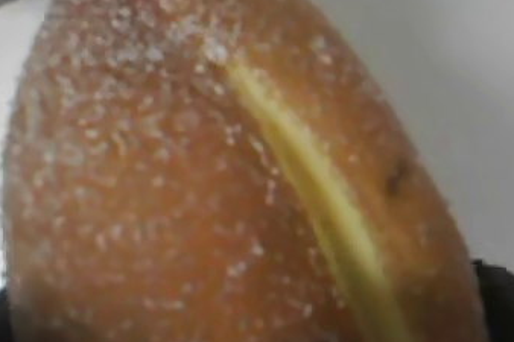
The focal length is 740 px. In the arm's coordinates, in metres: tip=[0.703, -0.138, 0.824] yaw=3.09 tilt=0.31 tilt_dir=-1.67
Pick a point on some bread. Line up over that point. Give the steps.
Bread: pixel (233, 253)
Where the gripper would land: (259, 320)
Error right in the picture ≈ -0.004 m
Error up in the picture ≈ 0.020 m
Picture right, in the arm's axes = (cos(yaw), sin(yaw)) = (cos(3.09), sin(3.09)) = (-0.999, 0.052)
Picture up, in the arm's axes = (-sin(yaw), cos(yaw)) = (-0.052, -0.999)
Move = error right × picture right + error up × picture up = -0.004 × (-0.999, 0.052) + 0.020 × (-0.052, -0.999) = (0.003, -0.020) m
Goal = tip + move = (0.703, -0.138) + (0.003, -0.020) = (0.706, -0.158) m
Length of the move = √(0.003² + (-0.020)²) = 0.02022 m
Lined up already (within 0.02 m)? 0.02022 ≥ 0.02, so no
